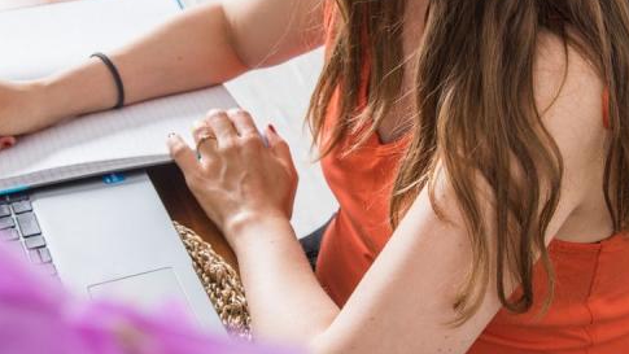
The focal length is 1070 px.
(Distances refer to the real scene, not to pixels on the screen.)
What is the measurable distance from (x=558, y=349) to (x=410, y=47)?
0.34m

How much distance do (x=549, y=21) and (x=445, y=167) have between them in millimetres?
162

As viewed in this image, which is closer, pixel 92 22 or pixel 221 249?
pixel 221 249

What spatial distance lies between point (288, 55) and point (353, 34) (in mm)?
223

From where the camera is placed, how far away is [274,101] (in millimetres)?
2648

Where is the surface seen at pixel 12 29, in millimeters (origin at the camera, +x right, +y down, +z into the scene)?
(-378, -185, 1331)

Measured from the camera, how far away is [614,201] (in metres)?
0.93

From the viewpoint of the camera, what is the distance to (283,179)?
1078 mm

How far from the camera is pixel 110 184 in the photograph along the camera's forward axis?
107 centimetres

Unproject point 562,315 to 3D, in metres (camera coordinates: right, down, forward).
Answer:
(0.23, 0.13, 1.02)

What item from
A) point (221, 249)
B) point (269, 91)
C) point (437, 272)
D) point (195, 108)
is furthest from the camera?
point (269, 91)

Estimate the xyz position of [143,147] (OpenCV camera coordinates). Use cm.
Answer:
(-18, -3, 113)

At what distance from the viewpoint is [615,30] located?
889mm

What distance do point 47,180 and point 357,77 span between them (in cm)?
35

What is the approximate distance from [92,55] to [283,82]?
147 cm

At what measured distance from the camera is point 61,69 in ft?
4.12

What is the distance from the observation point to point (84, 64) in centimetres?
122

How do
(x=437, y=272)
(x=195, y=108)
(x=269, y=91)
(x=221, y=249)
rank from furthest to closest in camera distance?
(x=269, y=91) > (x=195, y=108) > (x=221, y=249) > (x=437, y=272)

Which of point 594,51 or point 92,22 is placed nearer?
point 594,51

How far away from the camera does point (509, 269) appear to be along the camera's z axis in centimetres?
86

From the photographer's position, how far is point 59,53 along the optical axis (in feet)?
4.23

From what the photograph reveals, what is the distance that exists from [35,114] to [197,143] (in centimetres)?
20

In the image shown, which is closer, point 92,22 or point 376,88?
point 376,88
